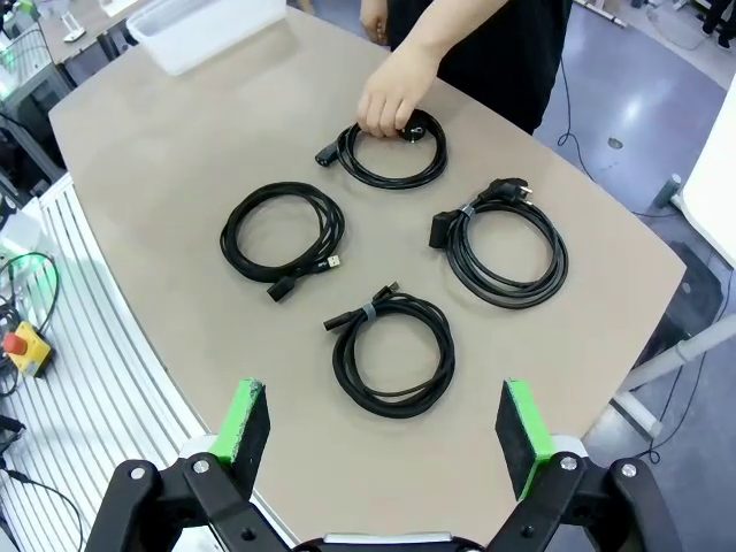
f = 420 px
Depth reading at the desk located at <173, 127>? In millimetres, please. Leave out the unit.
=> 641
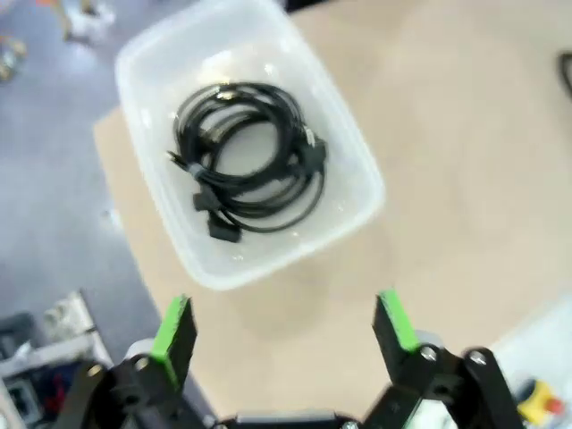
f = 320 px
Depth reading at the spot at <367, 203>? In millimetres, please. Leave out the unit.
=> 305
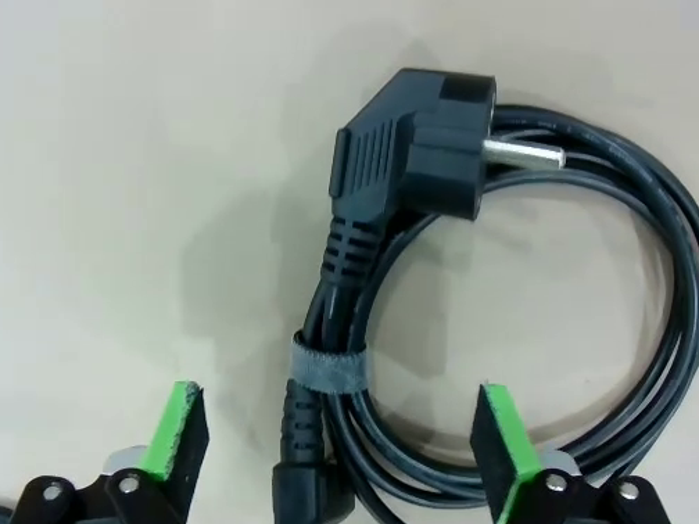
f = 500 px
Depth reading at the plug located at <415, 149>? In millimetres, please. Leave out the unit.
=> 113
